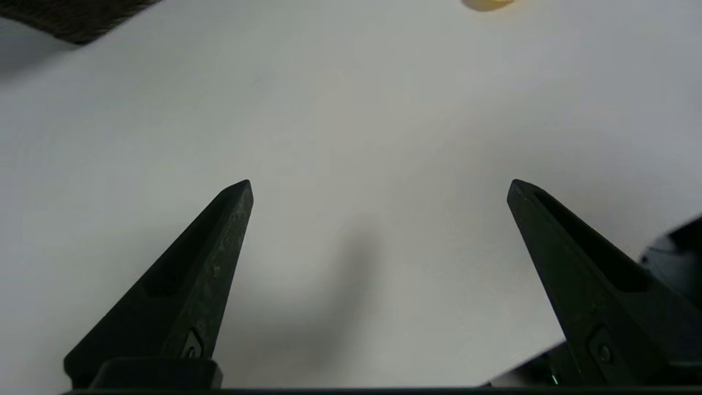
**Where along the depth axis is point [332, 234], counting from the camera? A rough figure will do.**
About 0.25 m

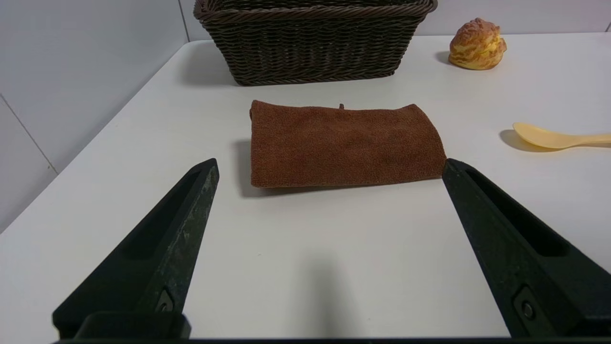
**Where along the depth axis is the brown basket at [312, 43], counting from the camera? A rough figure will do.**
About 0.38 m

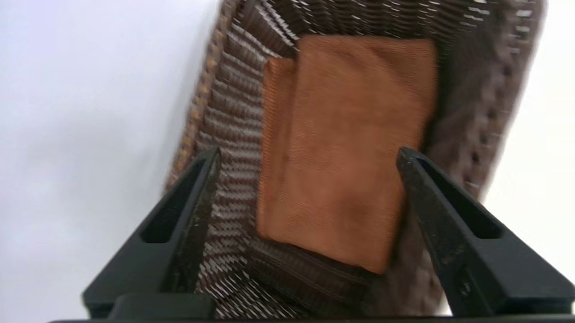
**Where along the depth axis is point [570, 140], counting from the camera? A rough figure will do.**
About 0.20 m

